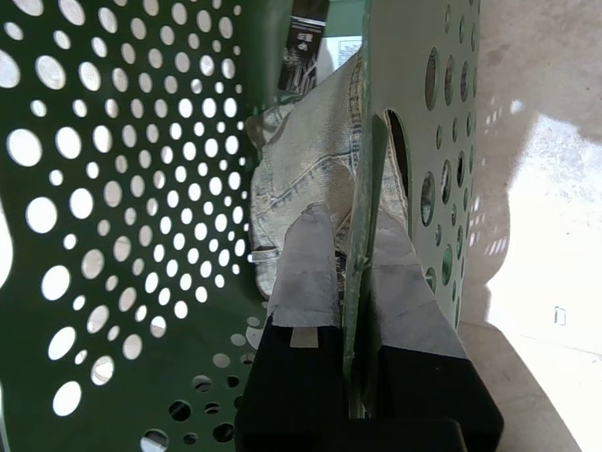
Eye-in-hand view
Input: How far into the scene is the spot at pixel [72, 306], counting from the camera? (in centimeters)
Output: Around 24.2 centimeters
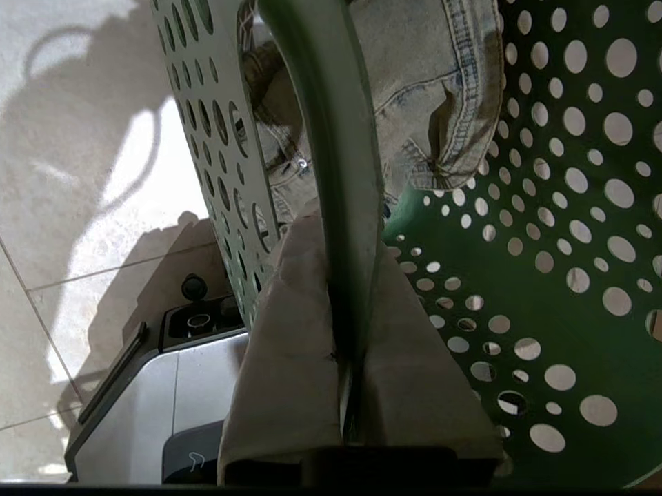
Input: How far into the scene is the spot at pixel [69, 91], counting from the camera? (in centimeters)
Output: Around 51.2 centimeters
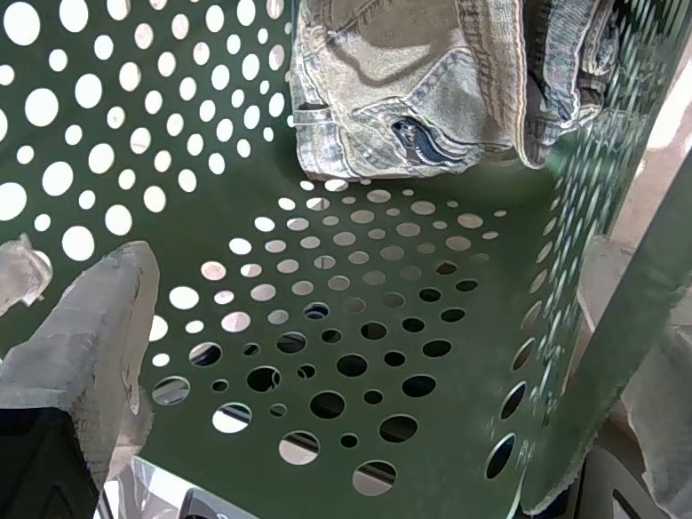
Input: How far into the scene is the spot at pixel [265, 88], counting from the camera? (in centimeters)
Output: Around 41.6 centimeters
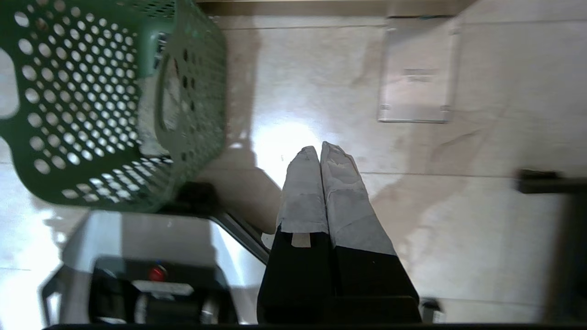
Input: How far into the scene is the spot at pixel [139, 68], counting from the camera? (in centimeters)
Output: Around 72.1 centimeters
